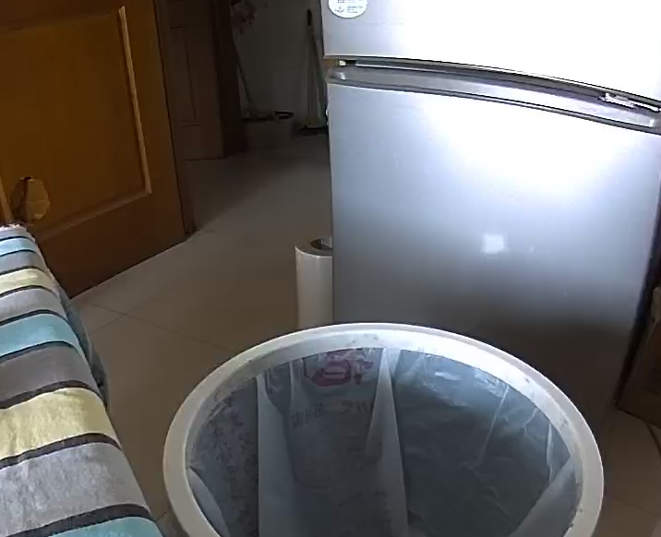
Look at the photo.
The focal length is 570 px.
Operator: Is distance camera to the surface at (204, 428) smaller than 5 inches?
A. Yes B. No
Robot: B.
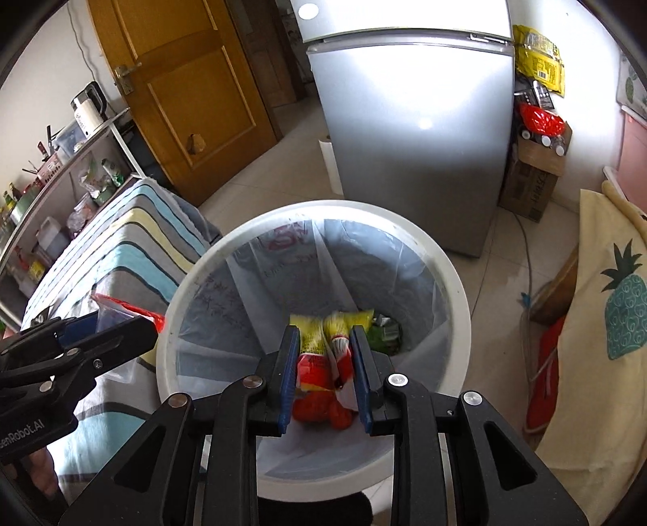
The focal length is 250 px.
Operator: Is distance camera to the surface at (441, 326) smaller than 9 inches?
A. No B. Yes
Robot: B.
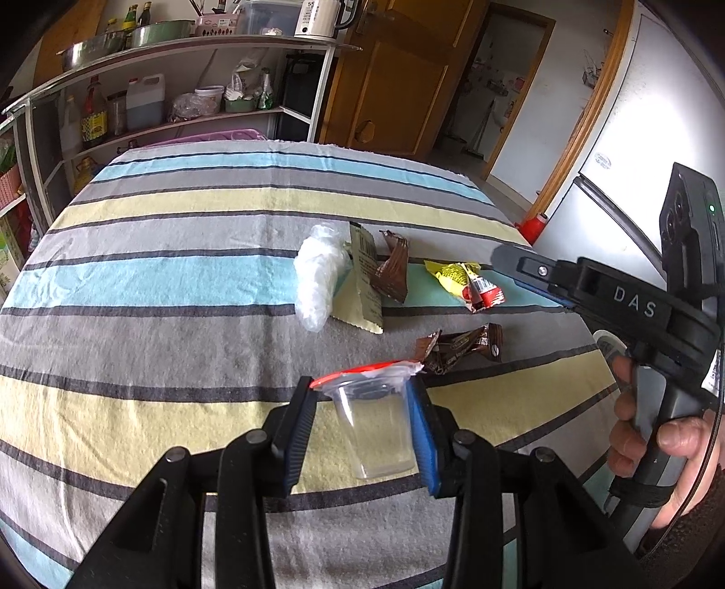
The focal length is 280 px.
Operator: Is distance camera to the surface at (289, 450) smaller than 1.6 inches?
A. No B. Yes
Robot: A.
